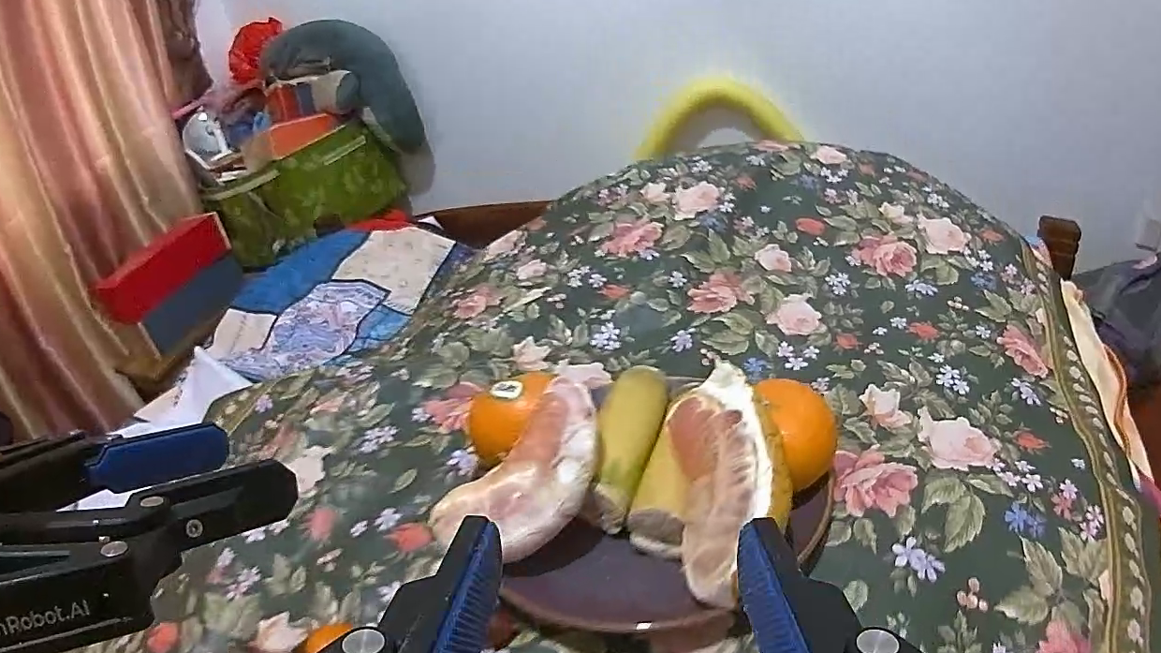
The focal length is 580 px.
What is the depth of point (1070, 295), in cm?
46.3
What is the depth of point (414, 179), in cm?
169.9
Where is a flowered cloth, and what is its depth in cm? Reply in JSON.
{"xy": [993, 530], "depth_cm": 25.1}
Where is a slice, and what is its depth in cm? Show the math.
Location: (530, 497)
Edges: (505, 457), (571, 519)
Size in pixels = √((571 − 505)² + (519 − 457)²) = 91 px
Real size ≈ 4.3 cm
Depth = focal length × real size / size in pixels = 580 × 4.3 / 91 = 27.4 cm
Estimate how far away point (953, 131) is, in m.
1.132
